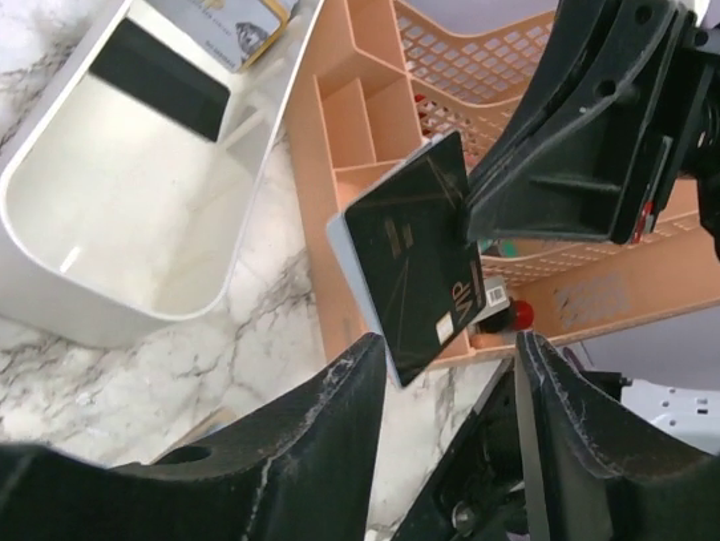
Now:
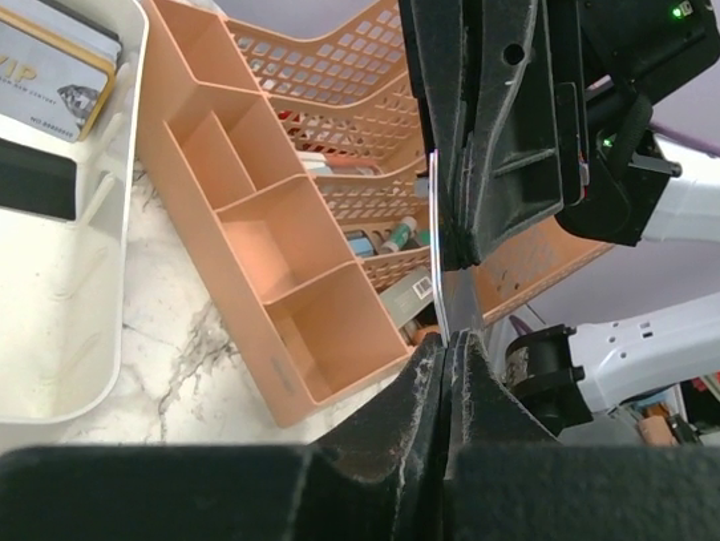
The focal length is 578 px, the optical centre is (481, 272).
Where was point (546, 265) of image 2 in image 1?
[615, 310]
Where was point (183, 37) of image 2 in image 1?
[353, 5]
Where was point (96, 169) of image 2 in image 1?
[245, 102]
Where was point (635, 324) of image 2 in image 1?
[692, 398]
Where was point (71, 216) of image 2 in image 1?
[213, 137]
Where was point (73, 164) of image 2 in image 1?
[228, 92]
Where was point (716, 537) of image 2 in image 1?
on the gripper
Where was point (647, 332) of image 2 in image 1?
[702, 409]
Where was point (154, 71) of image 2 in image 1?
[322, 29]
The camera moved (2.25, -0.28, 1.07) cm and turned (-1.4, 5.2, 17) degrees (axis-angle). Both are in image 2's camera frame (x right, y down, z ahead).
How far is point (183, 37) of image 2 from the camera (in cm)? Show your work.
In image 1: (353, 5)
Lens distortion: small
With the camera's turn undone = (353, 5) rotated by (1.4, -5.2, -17) degrees = (217, 39)
Parallax in x = 217 - 183 = 34 px
Pixels from centre = 217 - 481 = -264 px
Depth = (focal length * move right - pixels from centre * move ahead) / parallax = (578 * 2.25 - (-264) * 1.07) / 34 = (1300.5 - (-282.48)) / 34 = 1582.98 / 34 = 46.6 cm
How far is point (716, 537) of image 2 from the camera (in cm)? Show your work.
In image 1: it moves with the camera, so can't triangulate
Estimated depth ≈ 3.1 cm
